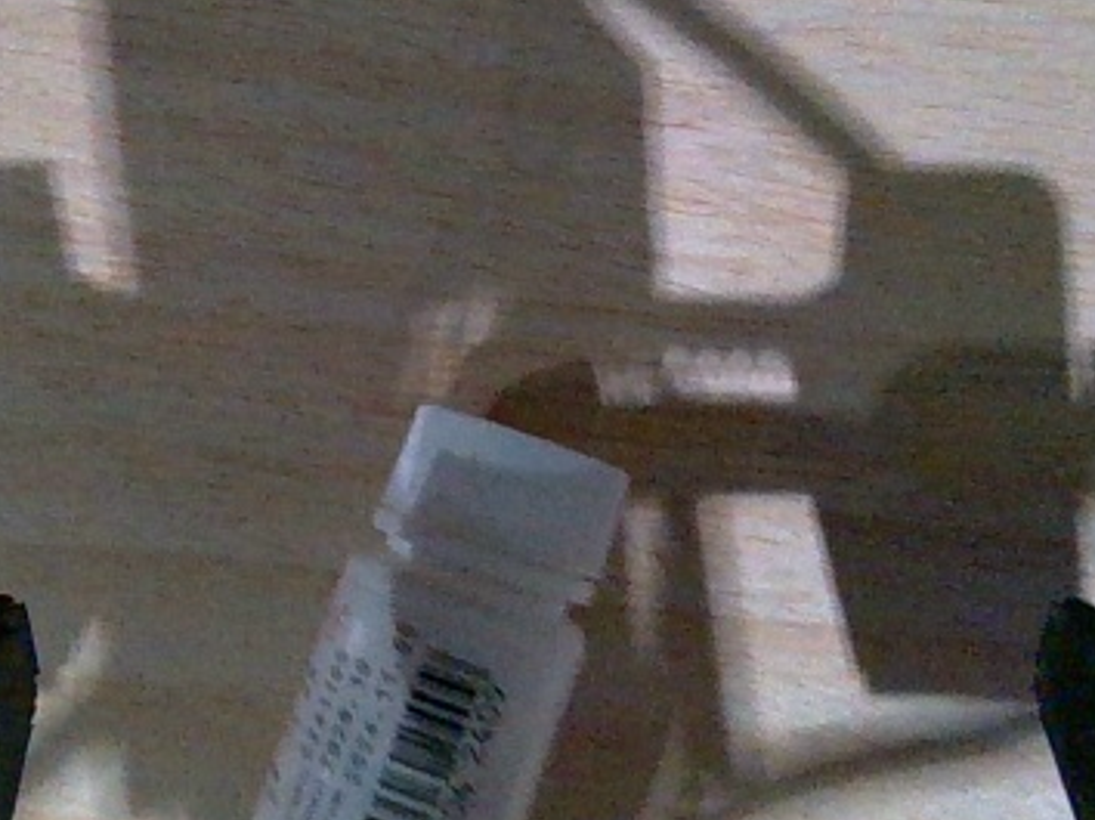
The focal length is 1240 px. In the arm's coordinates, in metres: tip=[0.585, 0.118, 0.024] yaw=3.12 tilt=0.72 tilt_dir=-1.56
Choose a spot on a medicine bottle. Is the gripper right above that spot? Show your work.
Medicine bottle: pixel (437, 697)
Going straight down, the gripper lands at: (511, 641)
Gap right in the image ≈ -0.008 m
Gap up in the image ≈ -0.005 m
Image right, in the arm's axes = (cos(yaw), sin(yaw)) = (cos(3.12), sin(3.12)) = (-1.000, 0.022)
Image up, in the arm's axes = (-sin(yaw), cos(yaw)) = (-0.022, -1.000)
Move = gap right × image right + gap up × image up = -0.008 × (-1.000, 0.022) + (-0.005) × (-0.022, -1.000) = (0.008, 0.005) m
Target = tip + move = (0.585, 0.118) + (0.008, 0.005) = (0.593, 0.123) m
Length of the move = √(0.008² + 0.005²) = 0.009 m
Lined up (within 0.02 m)? 0.009 < 0.02, so yes
